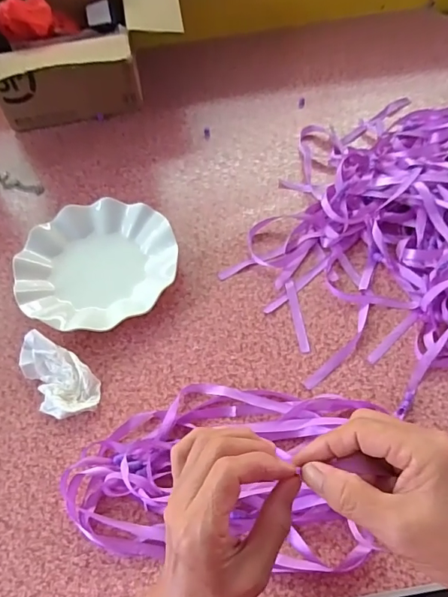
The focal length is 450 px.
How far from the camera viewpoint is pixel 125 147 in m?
0.660

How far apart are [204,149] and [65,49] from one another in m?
0.198

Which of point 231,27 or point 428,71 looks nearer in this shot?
point 428,71

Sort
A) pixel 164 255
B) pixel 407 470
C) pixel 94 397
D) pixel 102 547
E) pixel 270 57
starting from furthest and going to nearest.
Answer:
pixel 270 57 > pixel 164 255 > pixel 94 397 > pixel 102 547 > pixel 407 470

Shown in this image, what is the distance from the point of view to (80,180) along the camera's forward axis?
0.625 meters

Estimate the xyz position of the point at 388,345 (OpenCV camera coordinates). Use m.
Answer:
(0.169, 0.051, 0.461)

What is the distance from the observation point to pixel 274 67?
74.7cm

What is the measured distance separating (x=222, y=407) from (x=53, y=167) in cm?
42.5

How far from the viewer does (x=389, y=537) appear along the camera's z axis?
8.76 inches

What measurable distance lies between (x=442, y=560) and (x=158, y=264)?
39.9 cm

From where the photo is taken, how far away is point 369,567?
33.8 cm

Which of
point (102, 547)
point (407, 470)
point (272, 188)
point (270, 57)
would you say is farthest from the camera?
point (270, 57)

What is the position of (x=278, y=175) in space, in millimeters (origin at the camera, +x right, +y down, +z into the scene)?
(71, -155, 620)

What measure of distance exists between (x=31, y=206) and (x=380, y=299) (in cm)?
45.3

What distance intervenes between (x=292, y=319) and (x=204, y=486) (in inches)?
10.54

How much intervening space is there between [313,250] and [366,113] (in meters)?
0.263

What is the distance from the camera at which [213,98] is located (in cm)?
71.9

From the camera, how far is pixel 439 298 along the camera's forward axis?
1.554ft

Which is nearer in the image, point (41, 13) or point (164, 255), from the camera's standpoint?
point (164, 255)

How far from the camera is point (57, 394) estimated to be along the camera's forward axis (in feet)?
1.419

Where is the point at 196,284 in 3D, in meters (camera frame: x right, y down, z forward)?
(-0.032, -0.013, 0.521)

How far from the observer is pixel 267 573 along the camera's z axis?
245mm
